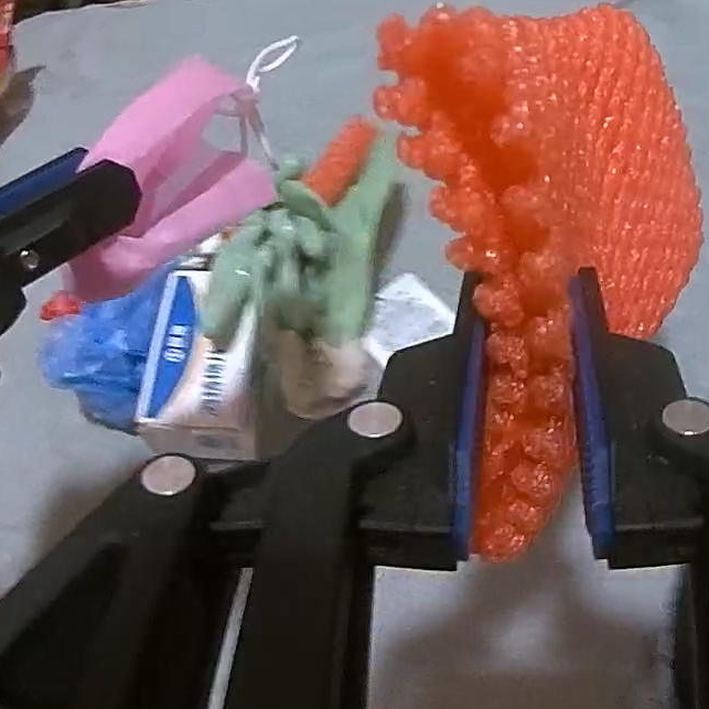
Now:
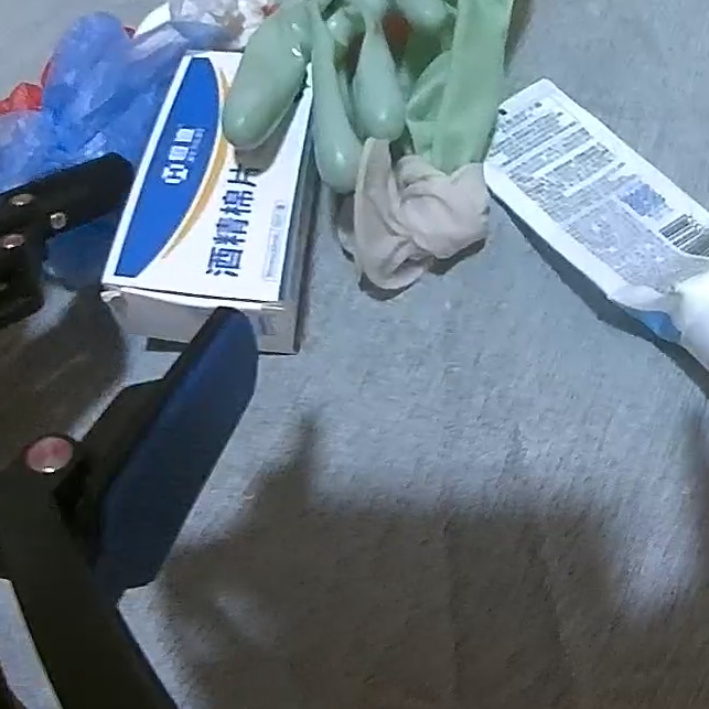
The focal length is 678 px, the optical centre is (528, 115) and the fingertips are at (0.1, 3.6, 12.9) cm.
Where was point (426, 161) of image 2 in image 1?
[323, 341]
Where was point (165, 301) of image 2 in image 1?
[175, 431]
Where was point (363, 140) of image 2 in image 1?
[283, 330]
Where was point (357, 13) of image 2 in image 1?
[276, 245]
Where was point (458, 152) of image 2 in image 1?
[341, 335]
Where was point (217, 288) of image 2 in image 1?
[205, 422]
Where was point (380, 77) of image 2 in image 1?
[293, 288]
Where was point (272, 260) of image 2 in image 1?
[238, 405]
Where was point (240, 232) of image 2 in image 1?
[217, 388]
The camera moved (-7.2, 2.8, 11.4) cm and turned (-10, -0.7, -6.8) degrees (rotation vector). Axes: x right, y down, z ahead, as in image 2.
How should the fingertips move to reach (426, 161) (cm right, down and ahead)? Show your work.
Match in image 1: (323, 341)
Lens distortion: too large to triangulate
Depth ≈ 19.9 cm
Right of the camera = (x - centre x) * depth / focal length = (426 - 528) * 19.9 / 678 = -3.0 cm
Down from the camera = (y - centre y) * depth / focal length = (161 - 115) * 19.9 / 678 = 1.4 cm
From the fingertips = (right, down, depth) - fingertips = (-3.0, 1.4, 19.9) - (0.1, 3.6, 12.9) = (-3.1, -2.2, 7.0) cm
Between the fingers? no
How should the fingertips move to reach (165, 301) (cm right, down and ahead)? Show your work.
Match in image 1: (175, 431)
Lens distortion: too large to triangulate
Depth ≈ 15.9 cm
Right of the camera ≈ -9.8 cm
Down from the camera ≈ 5.0 cm
From the fingertips = (right, down, depth) - fingertips = (-9.8, 5.0, 15.9) - (0.1, 3.6, 12.9) = (-9.9, 1.4, 3.0) cm
Between the fingers? no
